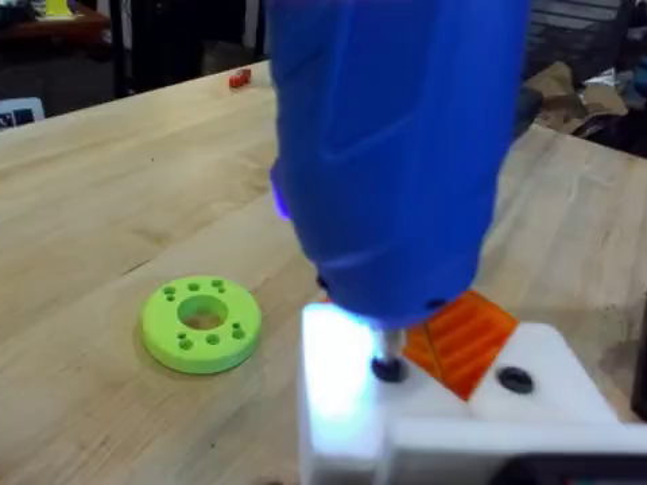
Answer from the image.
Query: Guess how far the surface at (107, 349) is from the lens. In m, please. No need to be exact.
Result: 0.34
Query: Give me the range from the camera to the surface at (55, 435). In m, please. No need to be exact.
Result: 0.28
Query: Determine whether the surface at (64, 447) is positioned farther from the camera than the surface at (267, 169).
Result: no
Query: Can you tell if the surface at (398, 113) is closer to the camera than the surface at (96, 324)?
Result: yes
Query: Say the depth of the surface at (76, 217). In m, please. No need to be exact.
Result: 0.46
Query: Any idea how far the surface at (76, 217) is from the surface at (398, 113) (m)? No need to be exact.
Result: 0.44
